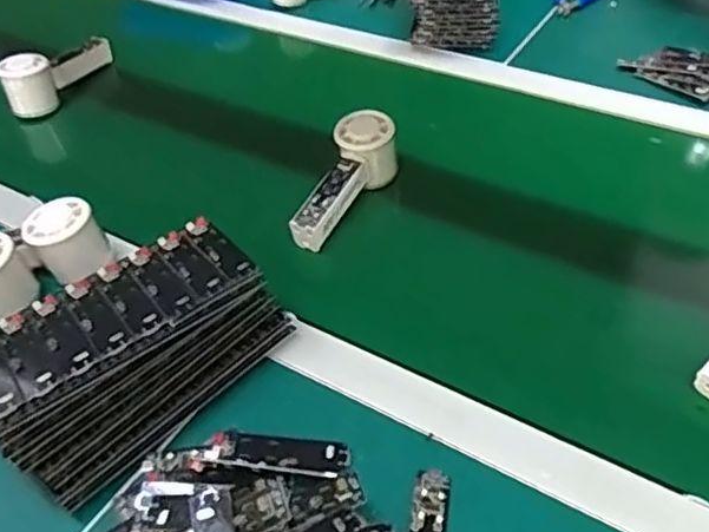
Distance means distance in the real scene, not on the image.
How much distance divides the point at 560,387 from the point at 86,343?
499mm

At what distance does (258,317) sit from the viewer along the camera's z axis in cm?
55.3

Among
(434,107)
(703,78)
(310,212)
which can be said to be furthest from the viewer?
(434,107)

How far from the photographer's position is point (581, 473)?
47.8 cm

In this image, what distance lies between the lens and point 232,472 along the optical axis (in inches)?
18.79

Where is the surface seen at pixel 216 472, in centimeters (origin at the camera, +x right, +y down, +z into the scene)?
(-9.0, 13.5, 47.8)

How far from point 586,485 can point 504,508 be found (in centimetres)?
5.9

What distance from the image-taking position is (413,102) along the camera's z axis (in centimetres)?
121.5

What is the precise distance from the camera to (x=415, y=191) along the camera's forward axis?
1.330m

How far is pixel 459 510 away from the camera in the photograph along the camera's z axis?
46.0cm

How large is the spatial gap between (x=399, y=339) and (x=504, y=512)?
0.852ft

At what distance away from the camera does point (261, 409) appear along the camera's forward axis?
1.734ft

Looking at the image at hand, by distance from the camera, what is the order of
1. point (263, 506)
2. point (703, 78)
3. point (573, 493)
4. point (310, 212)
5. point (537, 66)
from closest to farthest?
1. point (263, 506)
2. point (573, 493)
3. point (310, 212)
4. point (703, 78)
5. point (537, 66)

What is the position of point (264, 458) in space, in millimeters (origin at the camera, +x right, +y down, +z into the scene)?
(-59, 128, 484)

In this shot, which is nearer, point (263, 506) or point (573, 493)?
point (263, 506)

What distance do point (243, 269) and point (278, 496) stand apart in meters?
0.169

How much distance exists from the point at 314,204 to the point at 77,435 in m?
0.277

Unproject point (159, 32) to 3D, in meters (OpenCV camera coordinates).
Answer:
(-0.363, -0.437, 1.331)

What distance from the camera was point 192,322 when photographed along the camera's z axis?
0.511m

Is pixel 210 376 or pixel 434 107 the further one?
pixel 434 107

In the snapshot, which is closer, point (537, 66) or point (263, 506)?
point (263, 506)

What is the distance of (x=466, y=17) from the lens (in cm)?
86.5

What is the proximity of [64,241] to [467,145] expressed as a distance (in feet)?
2.713
